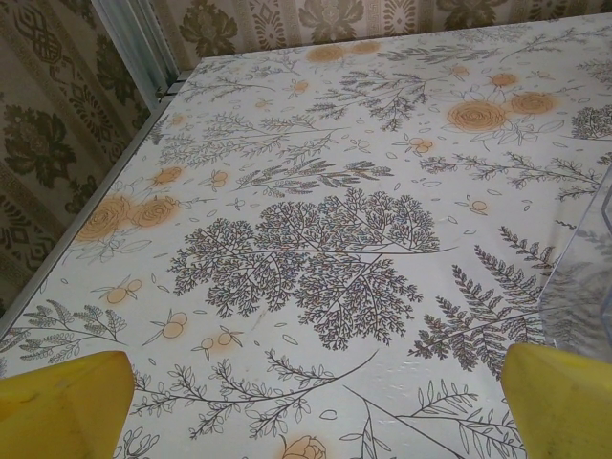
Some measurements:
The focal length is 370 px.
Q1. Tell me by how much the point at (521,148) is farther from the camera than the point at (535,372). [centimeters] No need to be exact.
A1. Roughly 16 cm

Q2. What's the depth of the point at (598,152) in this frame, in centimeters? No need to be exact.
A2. Roughly 23 cm

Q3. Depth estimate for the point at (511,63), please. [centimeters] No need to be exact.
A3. Roughly 31 cm

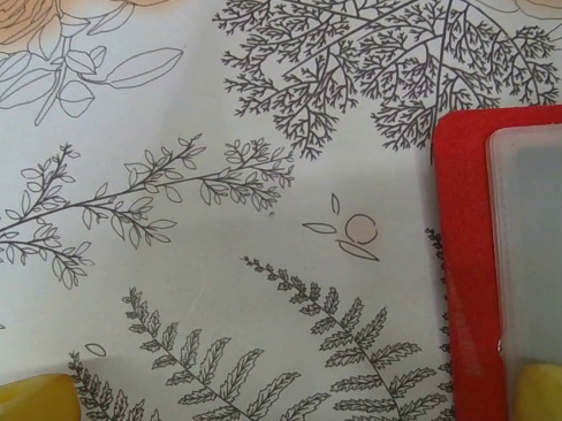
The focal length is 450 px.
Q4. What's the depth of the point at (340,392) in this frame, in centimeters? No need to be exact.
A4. Roughly 10 cm

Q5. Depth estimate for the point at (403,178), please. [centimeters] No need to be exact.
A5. Roughly 11 cm

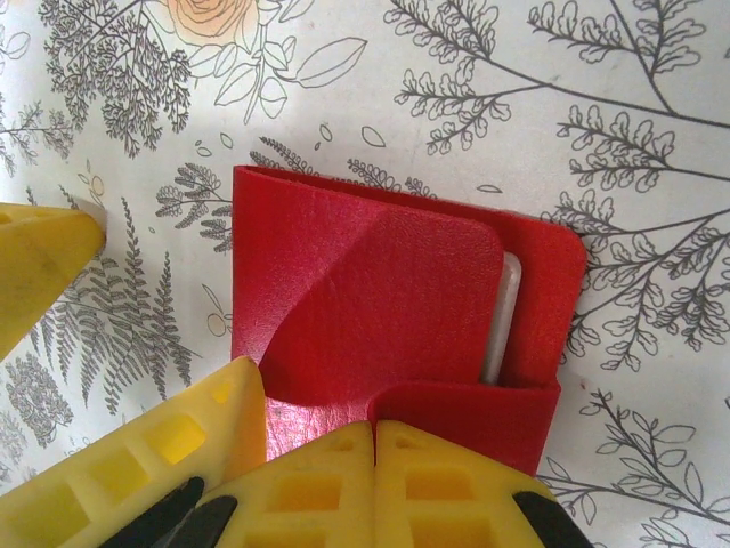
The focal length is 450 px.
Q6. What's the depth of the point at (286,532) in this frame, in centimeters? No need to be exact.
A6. Roughly 6 cm

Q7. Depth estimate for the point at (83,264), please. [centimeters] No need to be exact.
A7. Roughly 17 cm

